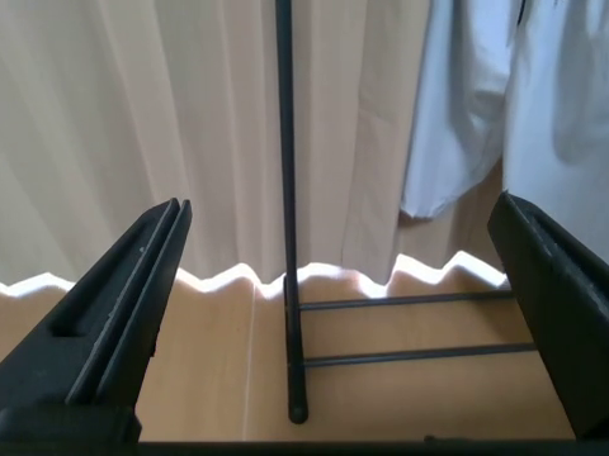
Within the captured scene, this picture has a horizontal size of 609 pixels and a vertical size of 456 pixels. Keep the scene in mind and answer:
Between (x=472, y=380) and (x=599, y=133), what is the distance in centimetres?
51.3

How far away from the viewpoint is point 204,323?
0.880 meters

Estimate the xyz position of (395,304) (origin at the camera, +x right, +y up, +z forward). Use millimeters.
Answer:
(203, -170, 920)

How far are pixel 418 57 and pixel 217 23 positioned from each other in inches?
11.80

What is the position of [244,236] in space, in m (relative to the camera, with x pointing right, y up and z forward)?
(-0.125, -0.015, 0.859)

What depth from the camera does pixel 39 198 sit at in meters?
0.780

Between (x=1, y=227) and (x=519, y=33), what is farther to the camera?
(x=1, y=227)

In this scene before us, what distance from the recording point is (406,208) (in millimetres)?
792

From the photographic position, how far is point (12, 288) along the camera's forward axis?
956 millimetres

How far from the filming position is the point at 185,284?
0.945m

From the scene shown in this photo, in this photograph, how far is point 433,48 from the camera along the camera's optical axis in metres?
0.627

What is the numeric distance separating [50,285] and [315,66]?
30.88 inches

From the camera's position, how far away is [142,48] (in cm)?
60.4

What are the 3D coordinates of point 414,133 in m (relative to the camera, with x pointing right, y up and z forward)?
(0.190, 0.165, 0.709)

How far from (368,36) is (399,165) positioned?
0.220m

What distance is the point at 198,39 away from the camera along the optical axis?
607 millimetres

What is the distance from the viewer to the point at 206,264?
898 millimetres

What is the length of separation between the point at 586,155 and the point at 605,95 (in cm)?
8.9

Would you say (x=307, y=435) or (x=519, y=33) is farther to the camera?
(x=307, y=435)

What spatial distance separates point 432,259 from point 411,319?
164 millimetres
